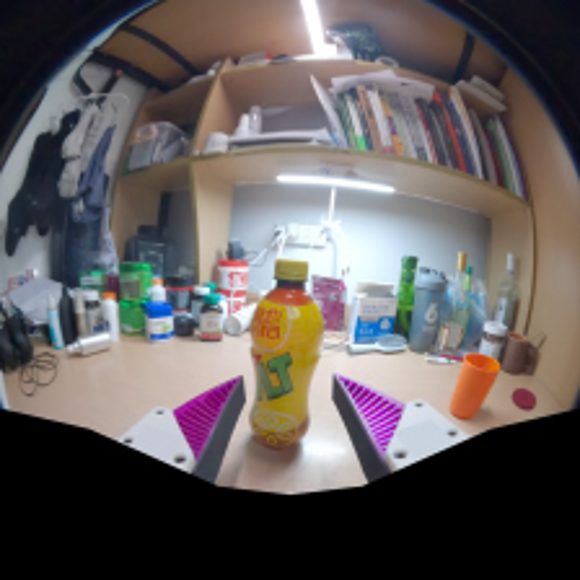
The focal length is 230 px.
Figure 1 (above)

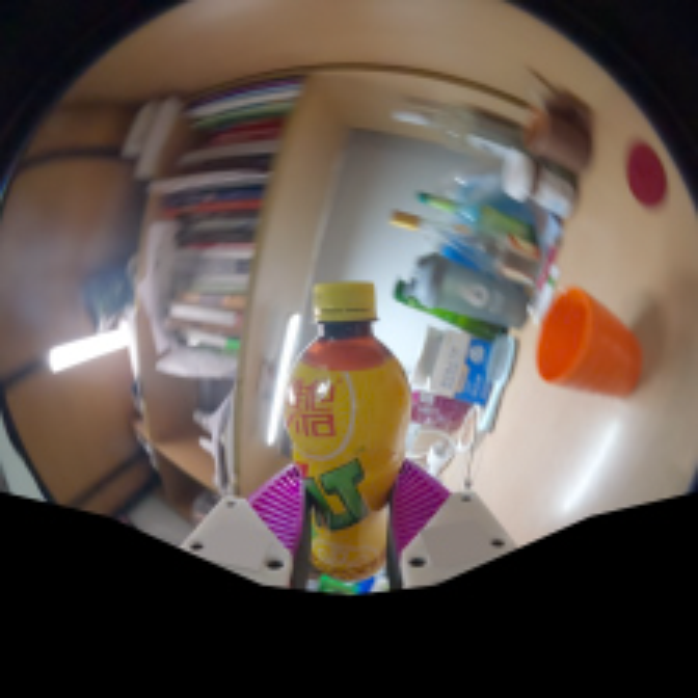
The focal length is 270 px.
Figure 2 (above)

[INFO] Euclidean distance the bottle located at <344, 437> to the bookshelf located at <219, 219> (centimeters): 52.0
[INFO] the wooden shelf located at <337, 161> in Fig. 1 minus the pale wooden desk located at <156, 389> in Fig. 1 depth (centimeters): 17.8
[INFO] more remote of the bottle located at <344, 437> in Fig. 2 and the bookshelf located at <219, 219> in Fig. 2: bookshelf
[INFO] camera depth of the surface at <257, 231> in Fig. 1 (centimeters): 84.2
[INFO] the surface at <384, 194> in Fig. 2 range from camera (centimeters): 66.8
